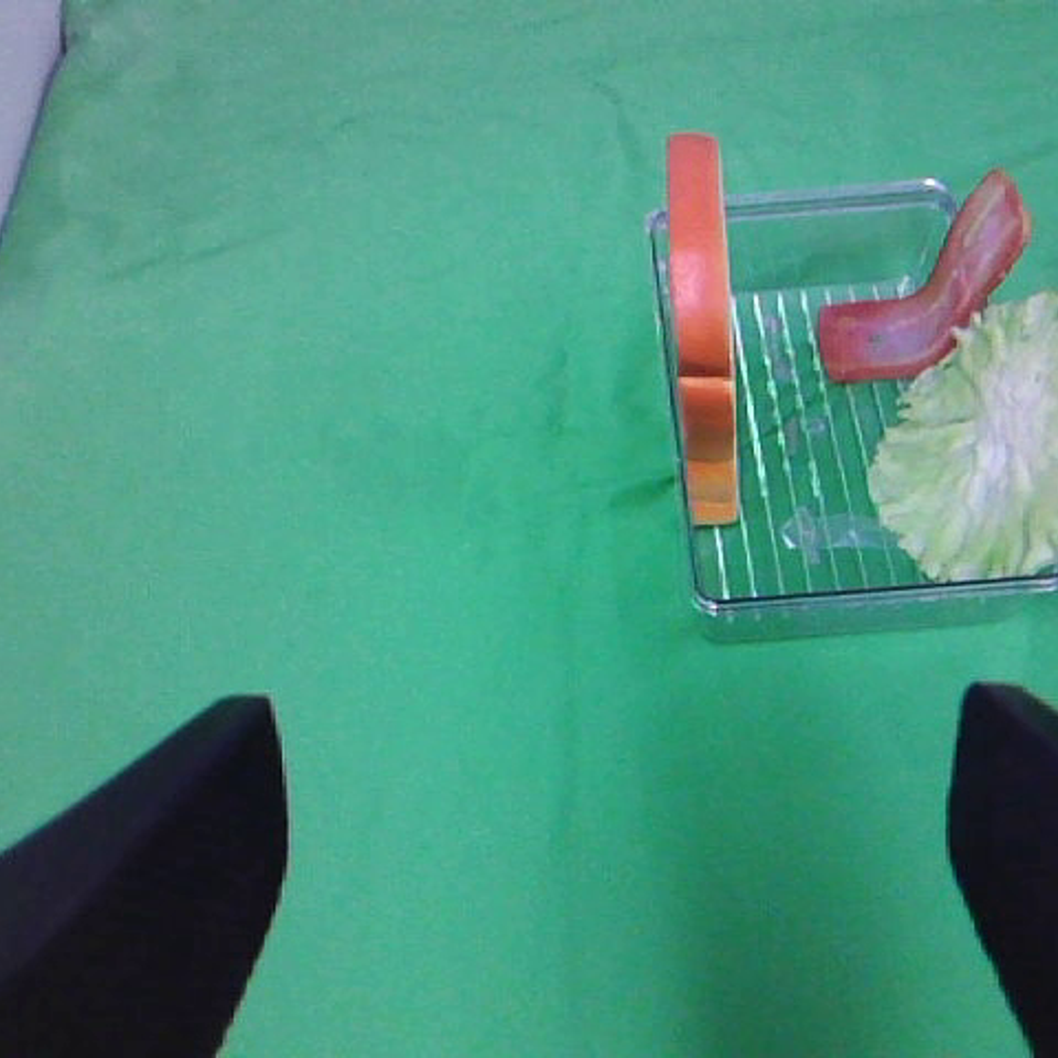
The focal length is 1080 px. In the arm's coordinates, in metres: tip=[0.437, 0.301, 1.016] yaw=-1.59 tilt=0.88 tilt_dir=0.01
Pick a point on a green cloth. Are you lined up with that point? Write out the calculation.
Green cloth: at (311, 428)
Spot straight below the gripper: (616, 988)
Offset right in the image ≈ -0.135 m
Offset up in the image ≈ 0.221 m
Image right, in the arm's axes = (cos(yaw), sin(yaw)) = (cos(-1.59), sin(-1.59)) = (-0.019, -1.000)
Image up, in the arm's axes = (-sin(yaw), cos(yaw)) = (1.000, -0.019)
Move = offset right × image right + offset up × image up = -0.135 × (-0.019, -1.000) + 0.221 × (1.000, -0.019) = (0.224, 0.131) m
Target = tip + move = (0.437, 0.301) + (0.224, 0.131) = (0.661, 0.432) m
Length of the move = √(0.224² + 0.131²) = 0.259 m
Lined up (within 0.02 m)? 0.259 ≥ 0.02, so no
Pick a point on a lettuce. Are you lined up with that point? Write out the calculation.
Lettuce: at (992, 474)
Spot straight below the gripper: (616, 988)
Offset right in the image ≈ 0.144 m
Offset up in the image ≈ 0.178 m
Image right, in the arm's axes = (cos(yaw), sin(yaw)) = (cos(-1.59), sin(-1.59)) = (-0.019, -1.000)
Image up, in the arm's axes = (-sin(yaw), cos(yaw)) = (1.000, -0.019)
Move = offset right × image right + offset up × image up = 0.144 × (-0.019, -1.000) + 0.178 × (1.000, -0.019) = (0.175, -0.147) m
Target = tip + move = (0.437, 0.301) + (0.175, -0.147) = (0.612, 0.154) m
Length of the move = √(0.175² + (-0.147)²) = 0.229 m
Lined up (within 0.02 m)? 0.229 ≥ 0.02, so no
